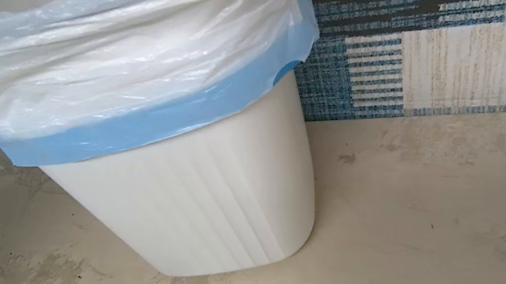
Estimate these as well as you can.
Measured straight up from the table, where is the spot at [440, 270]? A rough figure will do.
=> 0 cm
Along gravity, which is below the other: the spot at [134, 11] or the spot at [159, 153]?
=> the spot at [159, 153]
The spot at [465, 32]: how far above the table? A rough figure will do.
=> 10 cm
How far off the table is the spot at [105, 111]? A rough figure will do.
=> 24 cm
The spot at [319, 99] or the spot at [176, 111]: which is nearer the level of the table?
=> the spot at [319, 99]
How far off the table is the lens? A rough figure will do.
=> 35 cm
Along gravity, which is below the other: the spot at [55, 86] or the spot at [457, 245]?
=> the spot at [457, 245]
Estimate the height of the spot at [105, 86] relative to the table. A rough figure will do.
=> 25 cm
